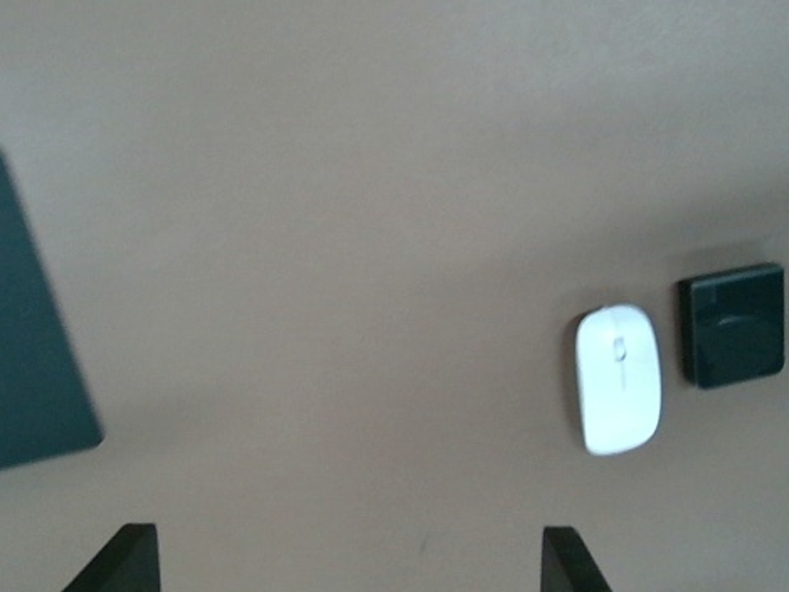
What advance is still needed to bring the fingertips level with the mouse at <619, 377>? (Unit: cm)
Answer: Around 29.5 cm to go.
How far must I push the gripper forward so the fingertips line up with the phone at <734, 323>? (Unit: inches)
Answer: That'd be 12.1 in.
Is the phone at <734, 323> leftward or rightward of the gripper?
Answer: Right, that's it.
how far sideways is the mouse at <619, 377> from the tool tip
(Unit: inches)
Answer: Something like 6.7 in to the right.
